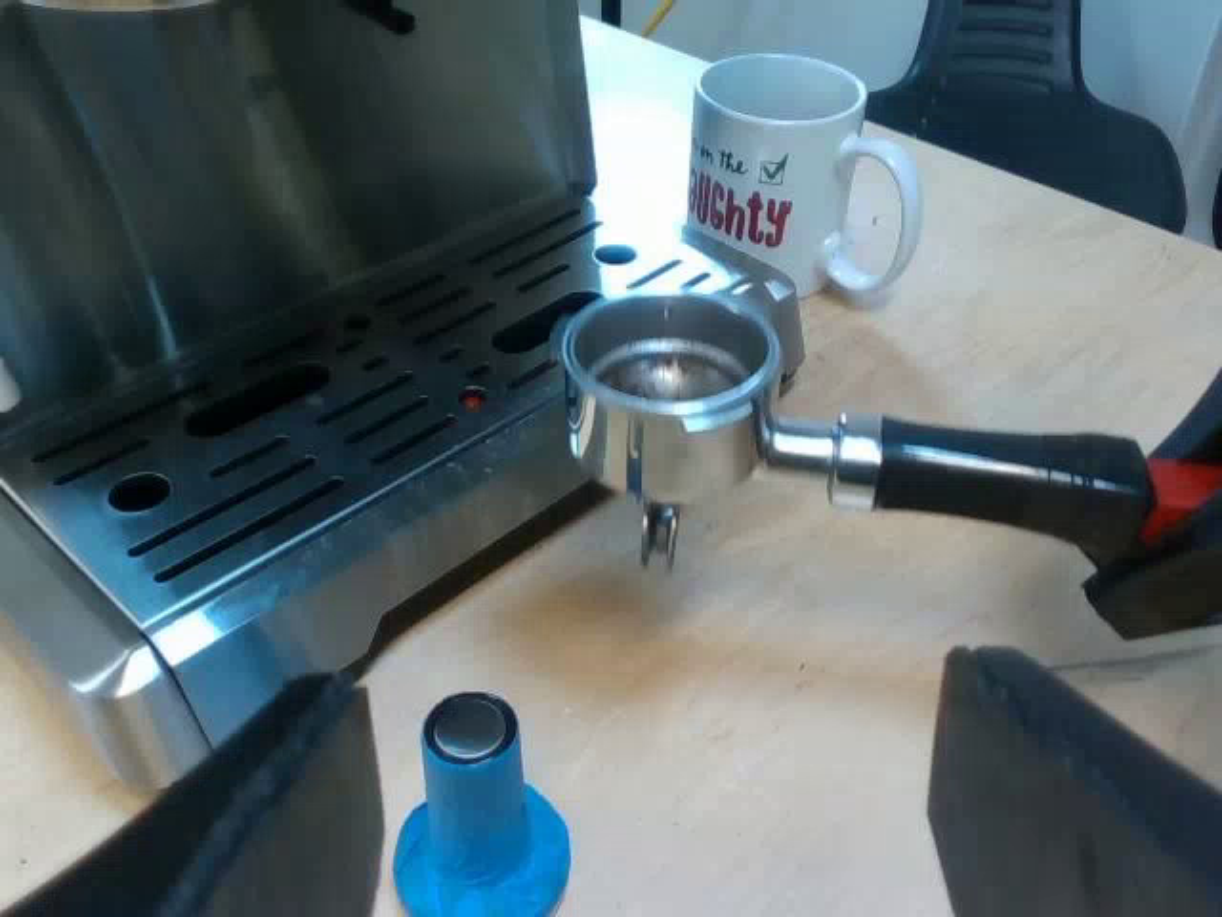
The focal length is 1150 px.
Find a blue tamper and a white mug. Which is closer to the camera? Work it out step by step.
Blue tamper: pixel (482, 851), depth ~ 31.2 cm
White mug: pixel (778, 144), depth ~ 52.6 cm
Depths: 31.2 < 52.6
Answer: blue tamper
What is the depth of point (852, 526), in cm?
46.2
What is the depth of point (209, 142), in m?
0.404
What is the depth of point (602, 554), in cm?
44.5
